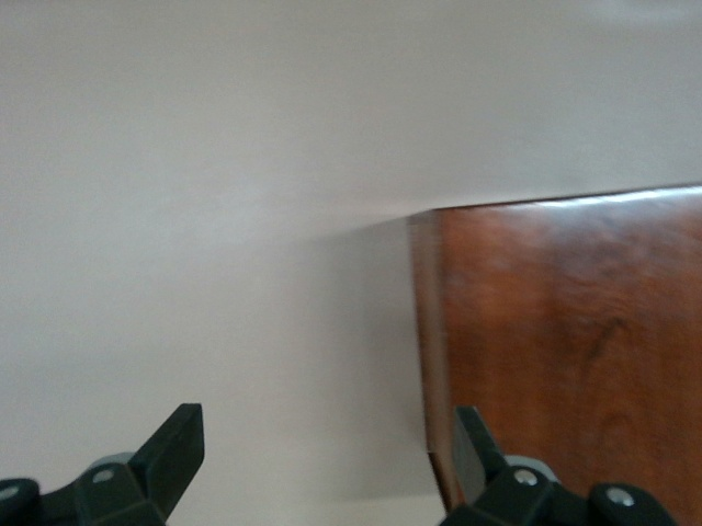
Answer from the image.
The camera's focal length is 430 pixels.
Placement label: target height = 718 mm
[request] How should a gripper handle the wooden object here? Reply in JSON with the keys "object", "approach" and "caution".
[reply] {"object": "glossy brown wooden object", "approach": "move in slowly and make gentle contact, keeping the fingers clear of the corner until they are lined up", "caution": "avoid scraping the hard fingers along the polished surface, as it could scratch"}
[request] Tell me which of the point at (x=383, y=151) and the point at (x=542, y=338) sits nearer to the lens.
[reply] the point at (x=542, y=338)
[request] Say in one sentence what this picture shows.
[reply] A glossy reddish-brown wooden object stands against a plain pale background, with the two black fingers of a gripper at the bottom of the view.
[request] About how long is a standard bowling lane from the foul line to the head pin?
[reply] It is 60 feet, or about 18.3 metres, from the foul line to the head pin.
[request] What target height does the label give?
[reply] 718 mm
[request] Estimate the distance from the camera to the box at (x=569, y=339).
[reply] roughly 38.3 centimetres
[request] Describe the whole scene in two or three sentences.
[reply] A shiny wooden object with a reddish-brown finish fills much of the right side, and light glints along its top edge. Behind it is a plain, pale grey surface with a soft shadow beside the wood. Two black gripper fingers with visible screws reach in from the bottom of the frame.
